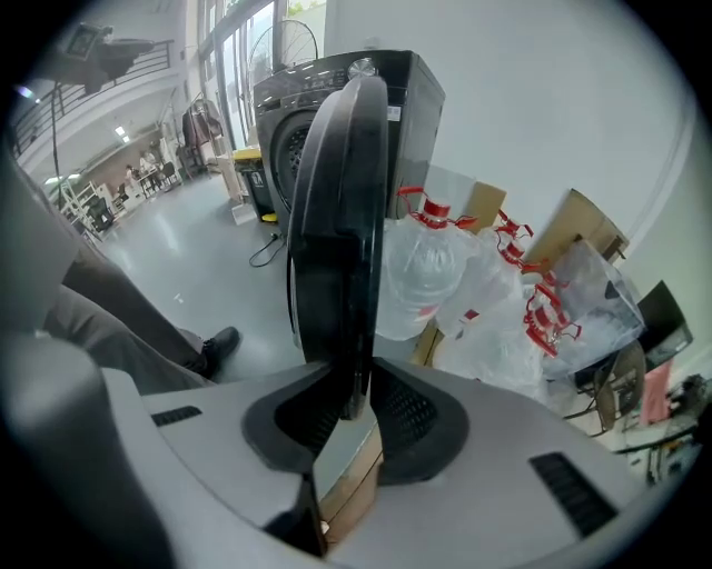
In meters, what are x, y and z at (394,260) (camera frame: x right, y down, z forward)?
(0.094, -0.046, 0.436)

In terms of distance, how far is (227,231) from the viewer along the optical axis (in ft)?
3.693

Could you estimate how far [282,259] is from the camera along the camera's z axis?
0.959 metres

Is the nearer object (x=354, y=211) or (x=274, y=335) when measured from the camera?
(x=354, y=211)

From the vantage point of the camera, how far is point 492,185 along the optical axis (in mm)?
788

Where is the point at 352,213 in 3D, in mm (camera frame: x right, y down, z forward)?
(-3, -32, 82)

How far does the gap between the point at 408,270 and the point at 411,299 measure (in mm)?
98

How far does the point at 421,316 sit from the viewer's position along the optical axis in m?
0.534

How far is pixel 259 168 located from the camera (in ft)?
2.641

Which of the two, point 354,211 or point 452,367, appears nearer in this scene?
point 354,211

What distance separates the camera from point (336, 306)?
0.310 feet

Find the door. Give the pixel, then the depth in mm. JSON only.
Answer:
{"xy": [340, 221], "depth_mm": 83}

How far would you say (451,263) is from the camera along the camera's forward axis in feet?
1.297

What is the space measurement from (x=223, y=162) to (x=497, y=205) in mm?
2240

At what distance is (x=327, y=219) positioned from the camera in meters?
0.083

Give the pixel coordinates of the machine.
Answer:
(290, 121)

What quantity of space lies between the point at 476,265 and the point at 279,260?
3.257ft

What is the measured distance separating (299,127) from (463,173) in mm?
952
